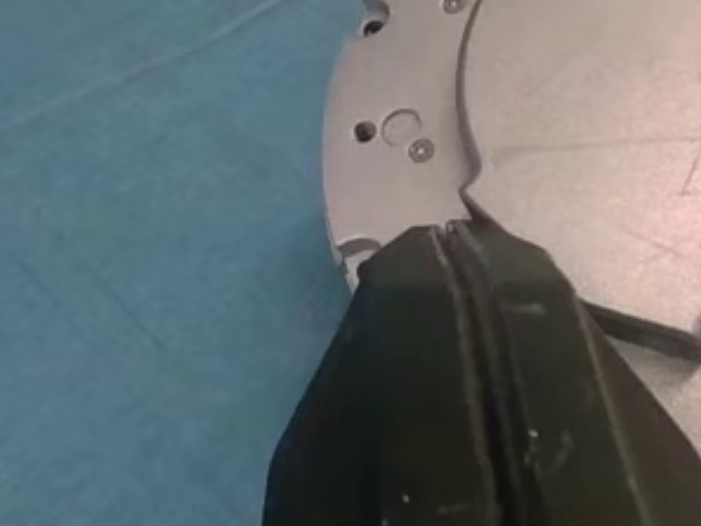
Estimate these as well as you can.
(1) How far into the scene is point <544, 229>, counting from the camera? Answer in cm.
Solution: Close to 10.2 centimetres.
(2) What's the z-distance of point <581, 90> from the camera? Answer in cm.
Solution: About 10.8 centimetres from the camera.
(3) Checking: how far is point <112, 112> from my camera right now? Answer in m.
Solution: Approximately 0.180 metres.
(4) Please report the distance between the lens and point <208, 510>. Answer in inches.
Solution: 5.1 inches or so.
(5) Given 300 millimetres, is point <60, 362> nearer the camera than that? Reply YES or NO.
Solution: YES.
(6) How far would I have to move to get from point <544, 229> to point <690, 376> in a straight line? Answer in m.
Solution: I get 0.021 metres.
